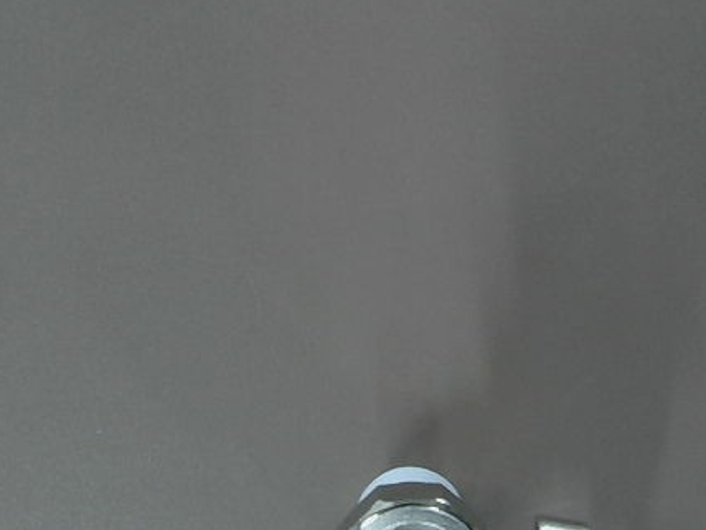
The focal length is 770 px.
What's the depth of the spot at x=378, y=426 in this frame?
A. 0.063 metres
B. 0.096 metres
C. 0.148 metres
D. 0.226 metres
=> D. 0.226 metres
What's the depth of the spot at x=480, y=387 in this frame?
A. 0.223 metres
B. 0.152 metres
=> A. 0.223 metres
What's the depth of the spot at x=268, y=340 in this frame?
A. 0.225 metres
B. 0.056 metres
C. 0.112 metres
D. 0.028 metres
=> A. 0.225 metres
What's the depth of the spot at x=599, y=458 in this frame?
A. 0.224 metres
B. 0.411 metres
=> A. 0.224 metres
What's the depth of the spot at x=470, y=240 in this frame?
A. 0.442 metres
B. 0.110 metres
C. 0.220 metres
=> C. 0.220 metres
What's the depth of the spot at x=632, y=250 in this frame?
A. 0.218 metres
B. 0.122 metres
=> A. 0.218 metres
